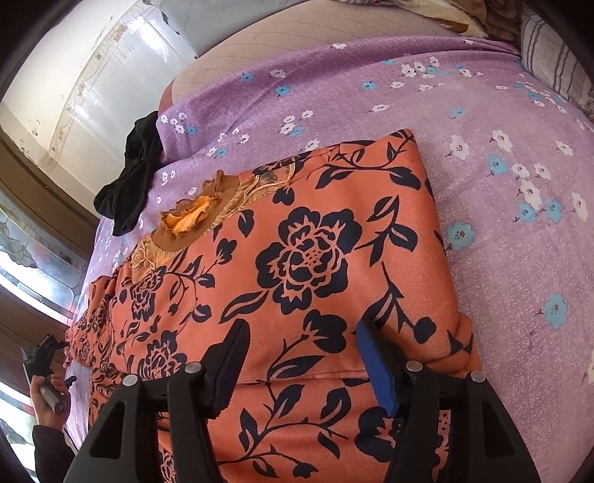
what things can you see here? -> a floral garment, a flowered sheet, a black cloth, pillows, gripper fingers and a hand holding a device
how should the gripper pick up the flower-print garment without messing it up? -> pinch the folded edge gently and lift slowly so the folds stay in place.
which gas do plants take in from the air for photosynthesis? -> carbon dioxide
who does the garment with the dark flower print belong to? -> can't tell from the photo
Estimate the camera's range to the orange garment at pixel column 316, row 260. Give it in cm. Answer in JSON. -> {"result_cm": 13.9}
